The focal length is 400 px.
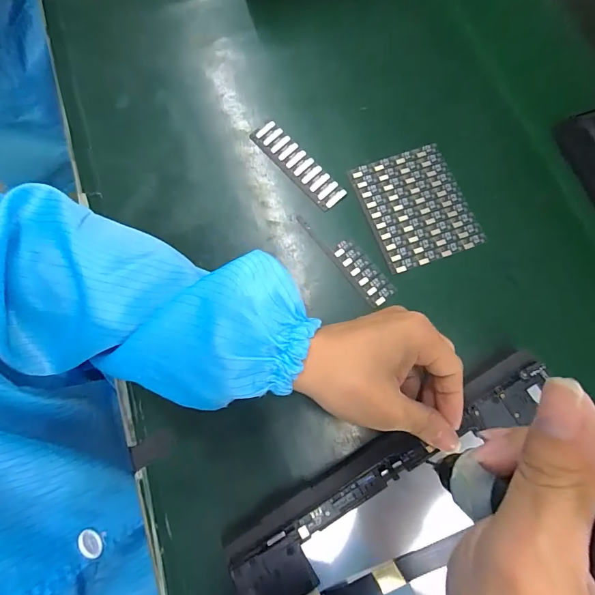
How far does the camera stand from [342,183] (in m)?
0.33

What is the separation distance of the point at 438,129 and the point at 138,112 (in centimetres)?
27.5

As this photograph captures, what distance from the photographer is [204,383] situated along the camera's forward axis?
0.22m

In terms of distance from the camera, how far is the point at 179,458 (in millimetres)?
277

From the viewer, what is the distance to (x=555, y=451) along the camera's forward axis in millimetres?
118

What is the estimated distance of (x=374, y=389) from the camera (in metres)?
0.22

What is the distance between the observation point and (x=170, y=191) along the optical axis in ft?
1.10

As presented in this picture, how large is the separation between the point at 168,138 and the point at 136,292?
178 mm

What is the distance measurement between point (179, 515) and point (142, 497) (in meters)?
0.03

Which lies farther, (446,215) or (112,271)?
(446,215)

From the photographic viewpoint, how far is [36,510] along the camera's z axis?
252 mm

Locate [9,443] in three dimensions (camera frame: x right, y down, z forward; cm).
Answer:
(-16.9, 8.6, 23.3)

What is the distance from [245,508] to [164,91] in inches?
14.03

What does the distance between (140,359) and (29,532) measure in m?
0.13

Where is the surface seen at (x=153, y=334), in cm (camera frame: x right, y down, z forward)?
(-8.3, 2.1, 22.8)

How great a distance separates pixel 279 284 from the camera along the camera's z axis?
24.9cm

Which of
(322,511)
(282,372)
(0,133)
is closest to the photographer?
(282,372)

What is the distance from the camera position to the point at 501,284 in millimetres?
331

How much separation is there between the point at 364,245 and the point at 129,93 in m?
0.26

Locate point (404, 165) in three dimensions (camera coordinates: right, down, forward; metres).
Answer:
(0.092, -0.113, 0.337)

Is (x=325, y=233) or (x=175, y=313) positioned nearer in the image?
(x=175, y=313)

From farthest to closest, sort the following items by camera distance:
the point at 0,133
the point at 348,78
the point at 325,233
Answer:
the point at 0,133
the point at 348,78
the point at 325,233

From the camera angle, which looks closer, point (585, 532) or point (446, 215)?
point (585, 532)
